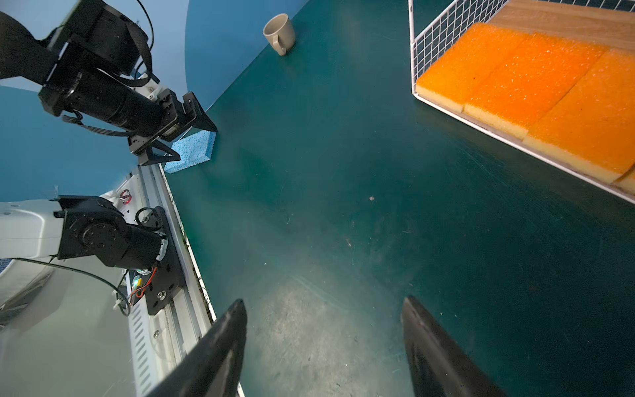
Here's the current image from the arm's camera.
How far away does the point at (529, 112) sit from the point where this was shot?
22.7 cm

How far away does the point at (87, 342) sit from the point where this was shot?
39.0 cm

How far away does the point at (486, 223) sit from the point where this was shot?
23.1 cm

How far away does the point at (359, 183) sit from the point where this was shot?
30.9 cm

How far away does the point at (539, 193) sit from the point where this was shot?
22.3 cm

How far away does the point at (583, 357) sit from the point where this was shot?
17.0 cm

